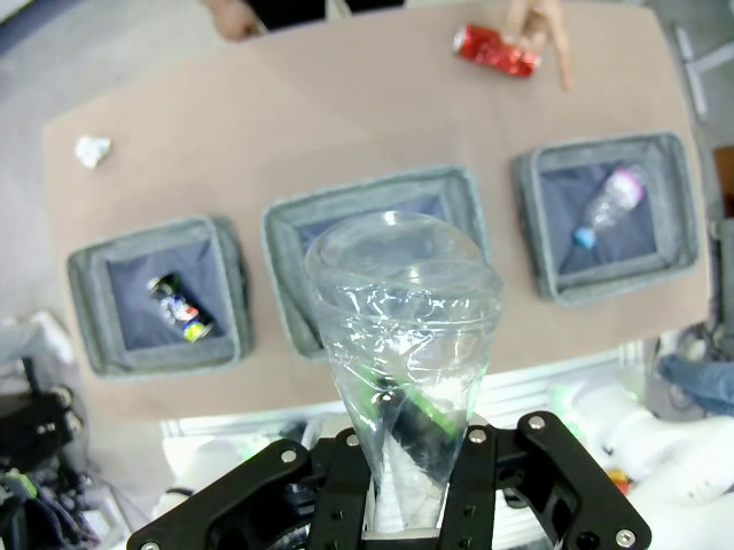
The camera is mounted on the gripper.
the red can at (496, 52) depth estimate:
0.535 meters
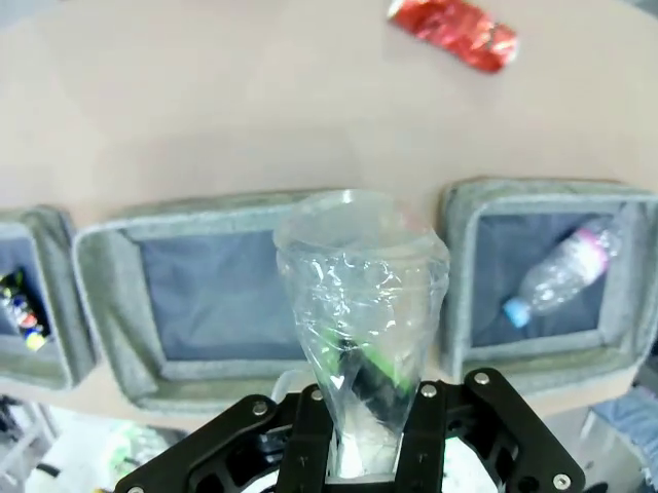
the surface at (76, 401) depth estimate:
0.464 meters
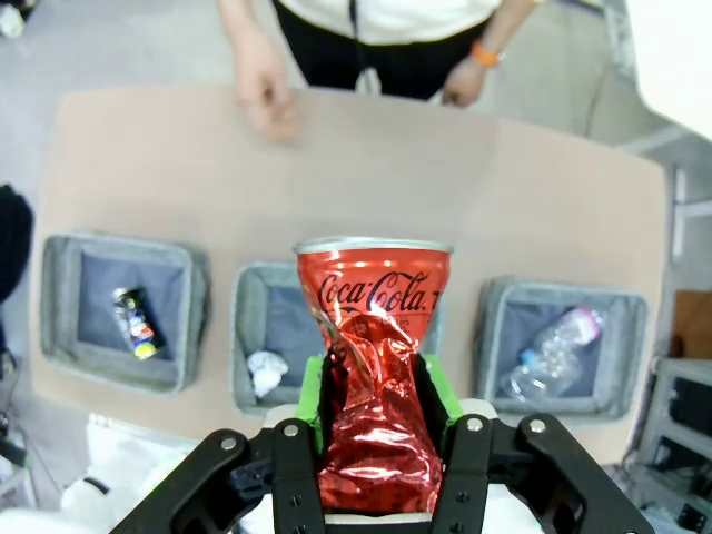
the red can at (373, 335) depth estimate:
0.127 meters
